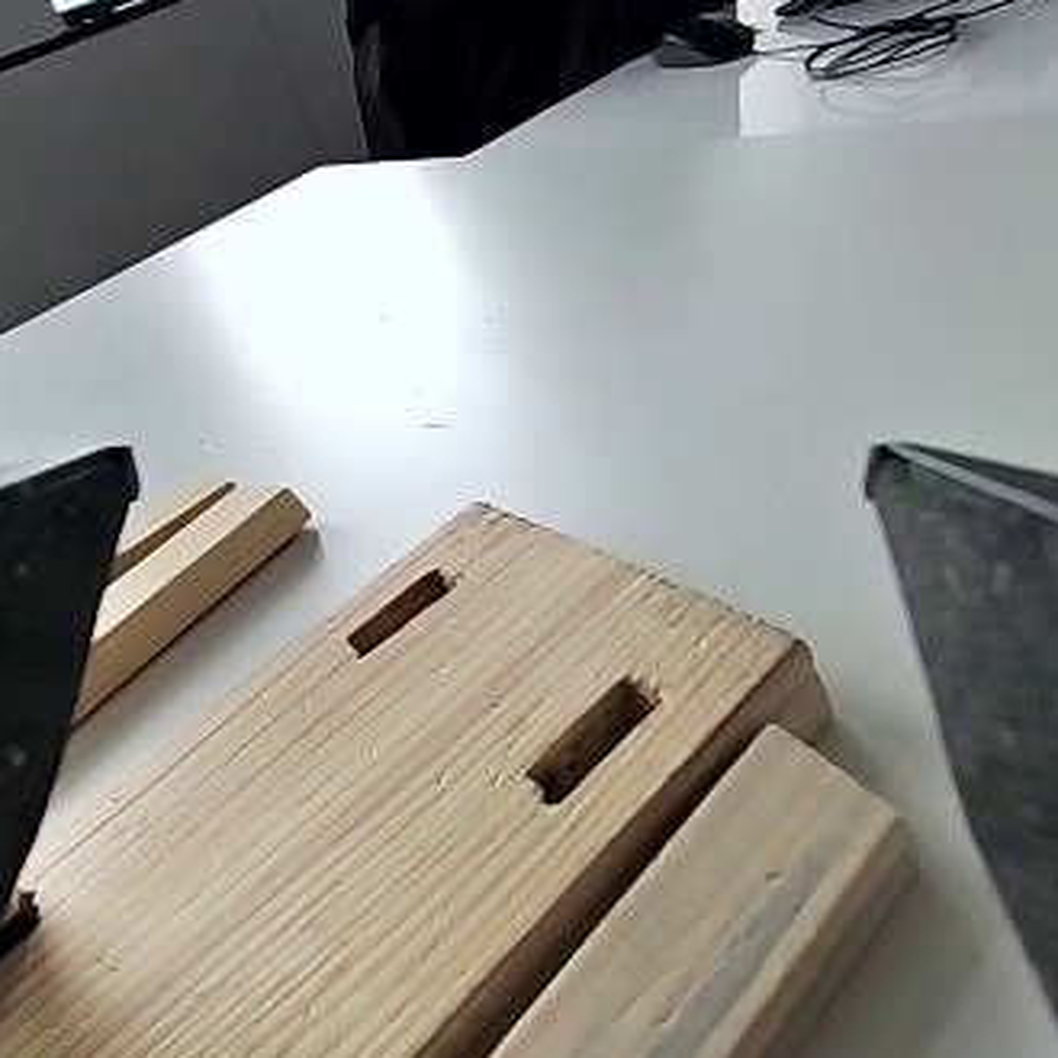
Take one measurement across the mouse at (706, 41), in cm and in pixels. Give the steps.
Actual span: about 8.7 cm
Edges: (660, 41), (754, 41)
Apparent span = 754 - 660 = 94 px
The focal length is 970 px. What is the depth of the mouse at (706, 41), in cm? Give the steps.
Depth = focal length * actual span / apparent span = 970 * 8.7 / 94 = 89.8 cm
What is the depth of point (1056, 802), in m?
0.071
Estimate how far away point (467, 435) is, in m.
0.426
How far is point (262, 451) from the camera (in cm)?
48.2
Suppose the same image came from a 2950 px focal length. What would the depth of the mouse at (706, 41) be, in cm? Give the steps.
Depth = focal length * actual span / apparent span = 2950 * 8.7 / 94 = 273.0 cm
